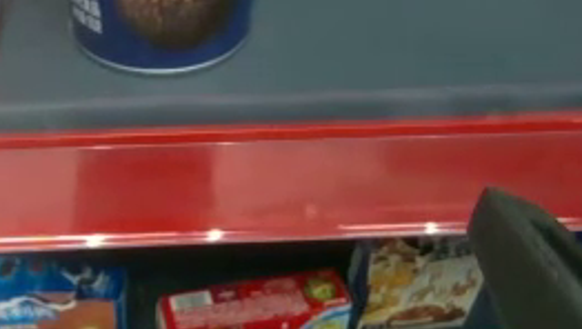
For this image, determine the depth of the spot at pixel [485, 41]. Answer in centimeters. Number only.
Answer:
26.9
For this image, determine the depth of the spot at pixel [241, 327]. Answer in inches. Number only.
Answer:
20.6
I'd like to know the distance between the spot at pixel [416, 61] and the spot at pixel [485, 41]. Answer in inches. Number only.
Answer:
1.1
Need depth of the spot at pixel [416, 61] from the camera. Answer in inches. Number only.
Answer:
10.1
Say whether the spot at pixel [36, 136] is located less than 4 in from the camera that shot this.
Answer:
no
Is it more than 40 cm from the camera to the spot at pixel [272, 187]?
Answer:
no
